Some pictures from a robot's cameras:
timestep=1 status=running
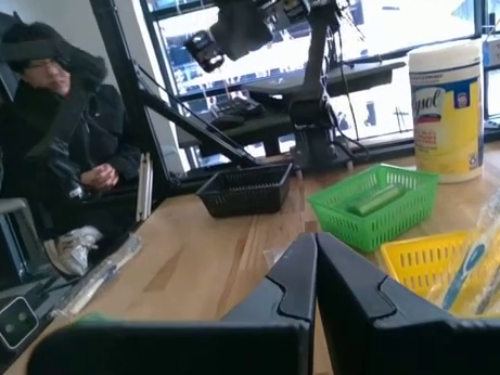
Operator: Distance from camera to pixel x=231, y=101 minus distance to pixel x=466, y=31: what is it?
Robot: -1.786 metres.
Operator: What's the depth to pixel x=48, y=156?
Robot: 0.808 metres.
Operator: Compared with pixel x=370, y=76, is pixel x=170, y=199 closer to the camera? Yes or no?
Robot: Yes.
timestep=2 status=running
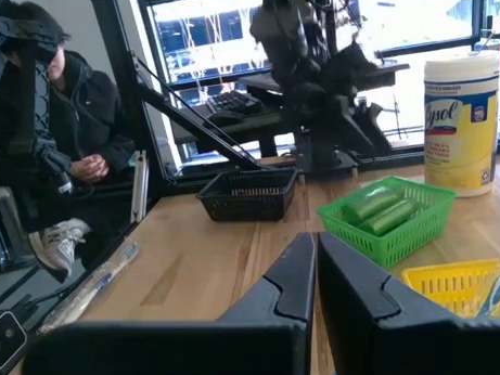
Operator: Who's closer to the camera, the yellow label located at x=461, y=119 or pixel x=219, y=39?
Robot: The yellow label located at x=461, y=119.
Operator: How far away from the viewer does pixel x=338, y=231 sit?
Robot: 0.433 metres.
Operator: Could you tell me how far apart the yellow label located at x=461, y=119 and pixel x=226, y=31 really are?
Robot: 3.134 metres.
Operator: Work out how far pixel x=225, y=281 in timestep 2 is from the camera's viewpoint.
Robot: 0.449 metres.
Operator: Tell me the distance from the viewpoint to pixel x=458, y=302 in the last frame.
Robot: 0.301 metres.
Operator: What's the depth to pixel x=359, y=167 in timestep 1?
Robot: 0.700 metres.
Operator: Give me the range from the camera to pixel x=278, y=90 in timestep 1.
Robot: 1.167 metres.
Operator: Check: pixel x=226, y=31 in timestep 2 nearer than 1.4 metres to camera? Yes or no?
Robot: No.
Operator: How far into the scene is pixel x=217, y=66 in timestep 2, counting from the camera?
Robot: 3.385 metres.
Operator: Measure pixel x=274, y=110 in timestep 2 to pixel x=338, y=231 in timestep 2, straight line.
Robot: 0.698 metres.
